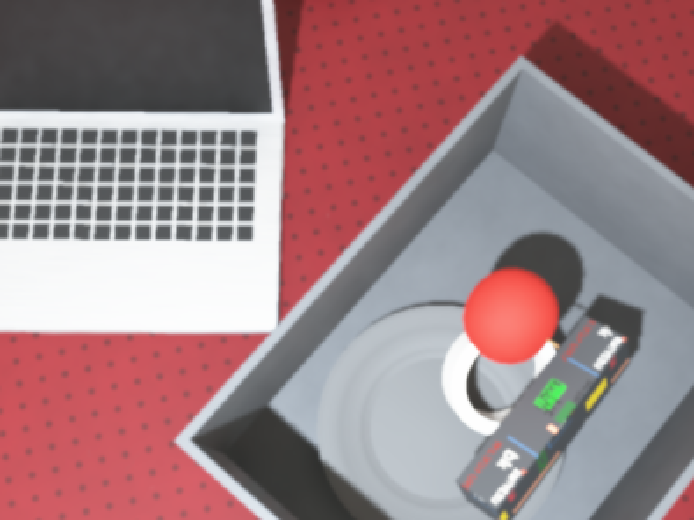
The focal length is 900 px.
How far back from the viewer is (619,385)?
0.817 meters

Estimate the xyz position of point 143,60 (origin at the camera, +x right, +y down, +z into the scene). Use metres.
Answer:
(-0.183, -0.178, 0.830)

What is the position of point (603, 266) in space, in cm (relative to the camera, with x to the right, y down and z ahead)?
(24.3, 0.6, 84.8)

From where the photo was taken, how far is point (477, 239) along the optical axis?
857mm

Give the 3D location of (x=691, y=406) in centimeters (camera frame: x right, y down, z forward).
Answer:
(29.6, 12.6, 76.2)

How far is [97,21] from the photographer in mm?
799

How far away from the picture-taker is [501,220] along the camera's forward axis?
33.95 inches

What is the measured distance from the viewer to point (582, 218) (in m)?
0.857

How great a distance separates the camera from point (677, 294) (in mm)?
836

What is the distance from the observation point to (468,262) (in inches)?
33.53

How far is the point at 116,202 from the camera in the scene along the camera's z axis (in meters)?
0.864

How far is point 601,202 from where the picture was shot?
2.634 ft
